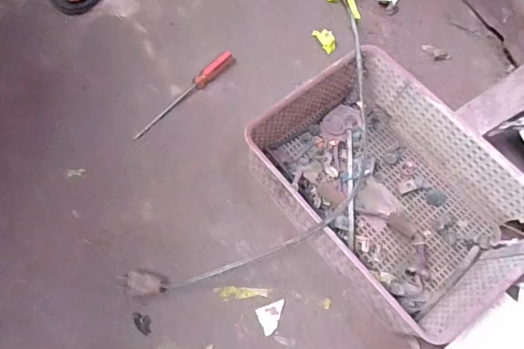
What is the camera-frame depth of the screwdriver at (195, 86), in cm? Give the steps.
Opposite edges: (132, 138), (232, 54)
True span across the line of sight ≈ 21.2 cm
Span in the image = √((232 − 132)² + (138 − 54)²) = 131 px
Focal length ≈ 440 px
Depth = focal length × true span / span in the image = 440 × 21.2 / 131 = 71.2 cm
